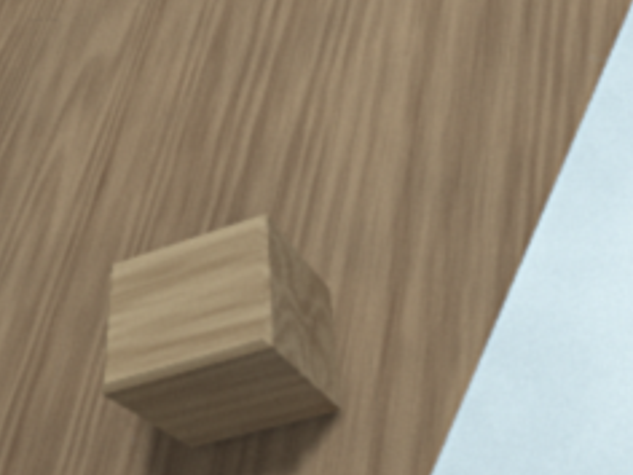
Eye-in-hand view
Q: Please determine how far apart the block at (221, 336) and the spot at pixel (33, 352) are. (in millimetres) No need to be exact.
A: 81
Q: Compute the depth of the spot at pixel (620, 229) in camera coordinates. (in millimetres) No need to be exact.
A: 145
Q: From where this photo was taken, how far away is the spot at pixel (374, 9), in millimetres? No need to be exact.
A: 207
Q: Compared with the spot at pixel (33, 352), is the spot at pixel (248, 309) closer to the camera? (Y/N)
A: Y
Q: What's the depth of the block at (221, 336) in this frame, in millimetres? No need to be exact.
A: 131
